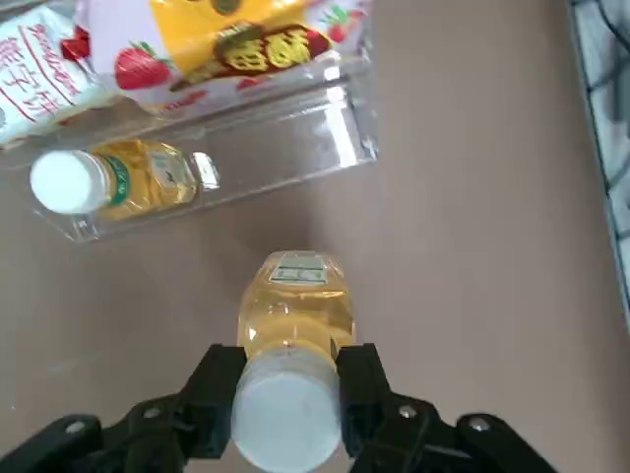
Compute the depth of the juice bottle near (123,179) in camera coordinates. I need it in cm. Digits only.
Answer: 27.2
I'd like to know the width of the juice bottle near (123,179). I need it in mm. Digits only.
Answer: 57
